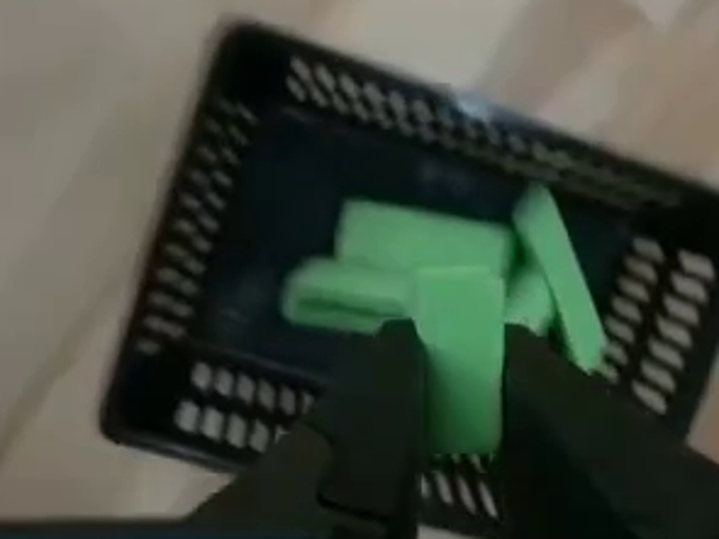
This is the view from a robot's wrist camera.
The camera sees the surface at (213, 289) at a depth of 25.2 centimetres.
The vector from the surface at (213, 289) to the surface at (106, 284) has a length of 3.4 centimetres.
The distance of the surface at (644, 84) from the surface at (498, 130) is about 8.0 centimetres.
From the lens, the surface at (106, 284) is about 25.2 centimetres away.
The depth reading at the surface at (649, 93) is 25.8 centimetres.
